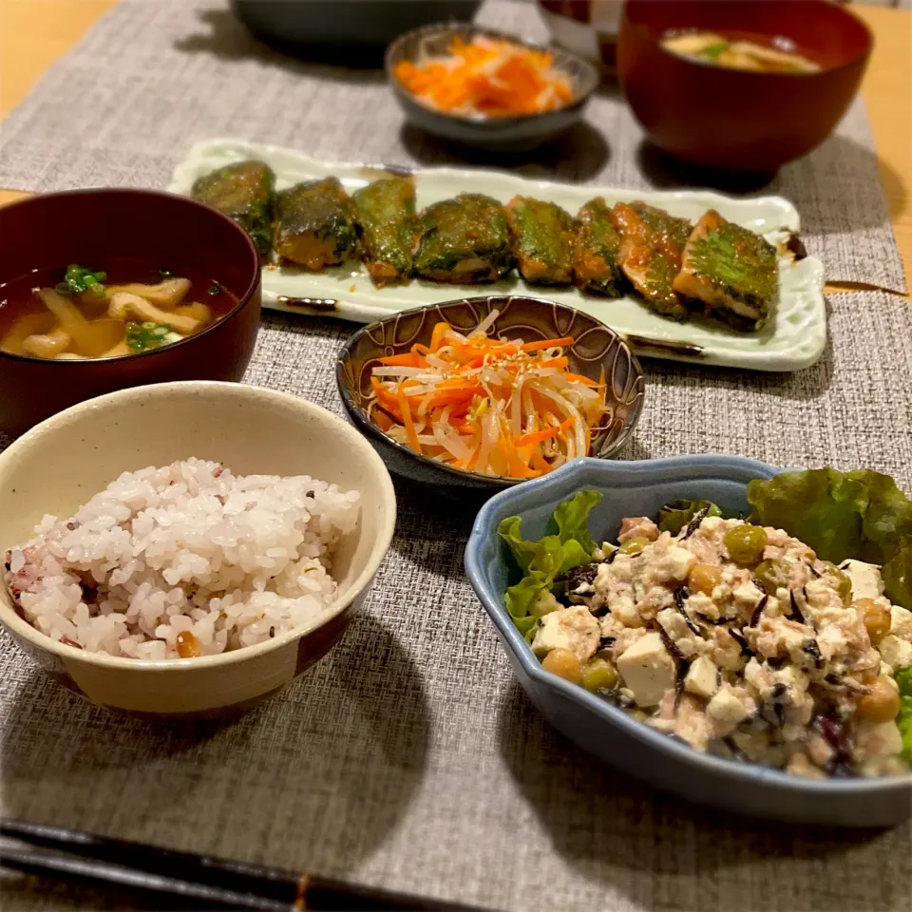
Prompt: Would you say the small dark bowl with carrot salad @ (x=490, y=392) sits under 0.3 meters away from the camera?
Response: no

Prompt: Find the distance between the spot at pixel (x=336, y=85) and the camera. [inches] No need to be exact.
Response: 31

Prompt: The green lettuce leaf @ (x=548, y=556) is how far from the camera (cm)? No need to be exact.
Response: 42

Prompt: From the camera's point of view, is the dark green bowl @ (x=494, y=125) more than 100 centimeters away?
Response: no

